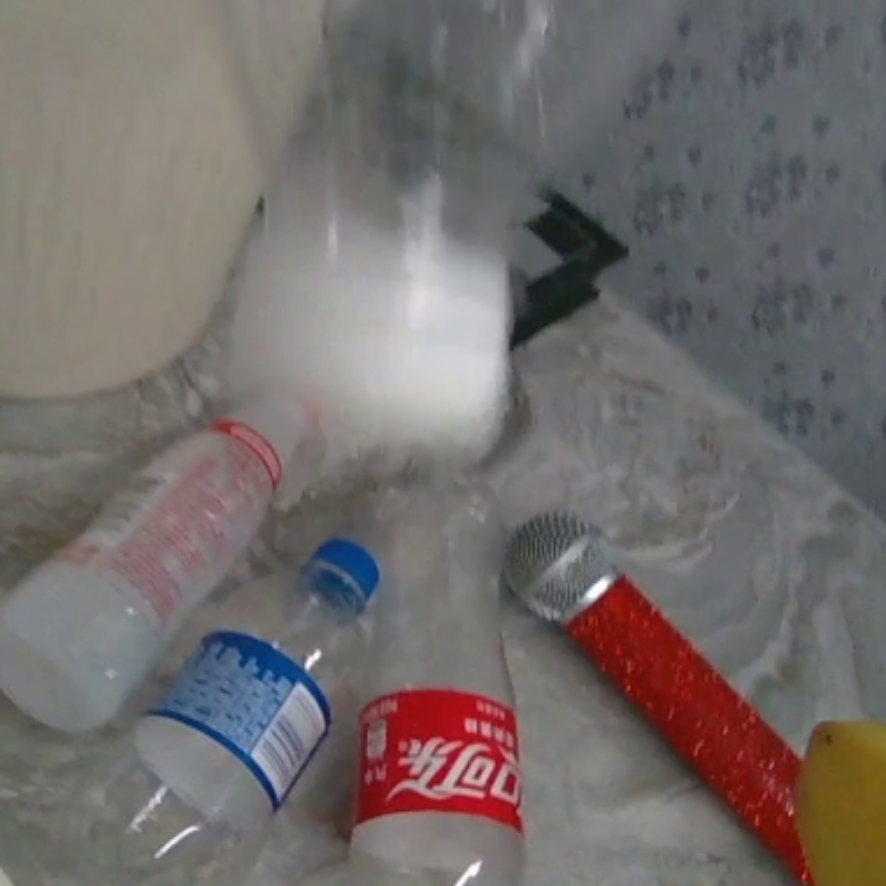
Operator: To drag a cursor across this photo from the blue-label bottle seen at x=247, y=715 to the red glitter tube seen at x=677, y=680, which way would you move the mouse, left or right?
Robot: right
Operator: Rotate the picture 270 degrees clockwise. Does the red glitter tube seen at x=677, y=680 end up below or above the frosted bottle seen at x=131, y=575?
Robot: above
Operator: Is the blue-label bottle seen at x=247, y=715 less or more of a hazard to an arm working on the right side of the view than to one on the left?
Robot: less
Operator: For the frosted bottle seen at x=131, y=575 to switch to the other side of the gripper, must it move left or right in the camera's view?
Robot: right
